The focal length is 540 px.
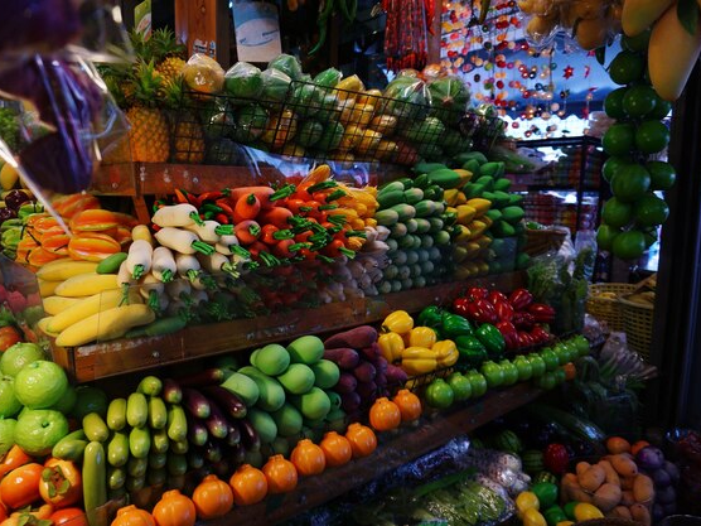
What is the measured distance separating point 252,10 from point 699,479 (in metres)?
2.85

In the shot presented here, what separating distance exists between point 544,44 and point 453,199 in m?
0.72

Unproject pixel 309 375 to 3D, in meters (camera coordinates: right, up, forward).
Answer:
(-0.12, -0.33, 1.57)

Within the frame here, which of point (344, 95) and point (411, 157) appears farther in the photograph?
point (411, 157)

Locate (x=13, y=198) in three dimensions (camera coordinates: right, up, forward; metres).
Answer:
(-1.48, 0.28, 2.32)

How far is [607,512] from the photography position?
2.16 m

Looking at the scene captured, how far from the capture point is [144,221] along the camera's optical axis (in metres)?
1.70

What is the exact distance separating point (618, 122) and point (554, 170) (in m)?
4.57

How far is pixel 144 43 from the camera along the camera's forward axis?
170cm

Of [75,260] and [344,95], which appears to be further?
[344,95]

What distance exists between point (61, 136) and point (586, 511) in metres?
2.33

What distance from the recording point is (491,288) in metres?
2.58

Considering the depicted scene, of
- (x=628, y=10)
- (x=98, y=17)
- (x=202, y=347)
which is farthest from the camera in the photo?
(x=202, y=347)

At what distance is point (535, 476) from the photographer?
2.45 m

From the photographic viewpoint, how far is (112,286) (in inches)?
57.9

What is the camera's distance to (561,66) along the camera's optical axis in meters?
8.62

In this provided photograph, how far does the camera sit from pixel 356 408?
68.5 inches

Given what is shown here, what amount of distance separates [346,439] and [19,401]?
93cm

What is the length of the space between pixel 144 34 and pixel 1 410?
4.38ft

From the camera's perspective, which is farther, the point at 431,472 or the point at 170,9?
the point at 170,9

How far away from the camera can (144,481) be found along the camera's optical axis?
4.37 ft

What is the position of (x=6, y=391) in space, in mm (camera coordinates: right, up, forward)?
(-934, -349, 1442)

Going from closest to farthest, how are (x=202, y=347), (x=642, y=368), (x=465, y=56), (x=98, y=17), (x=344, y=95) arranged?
(x=98, y=17)
(x=202, y=347)
(x=344, y=95)
(x=642, y=368)
(x=465, y=56)
